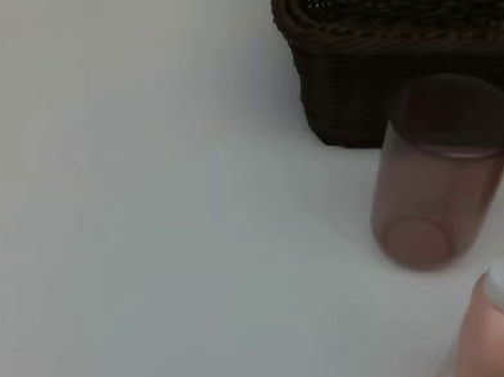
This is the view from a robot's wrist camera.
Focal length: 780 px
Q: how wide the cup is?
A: It's about 6.4cm across.
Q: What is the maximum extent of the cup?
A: It's about 11.1cm long.
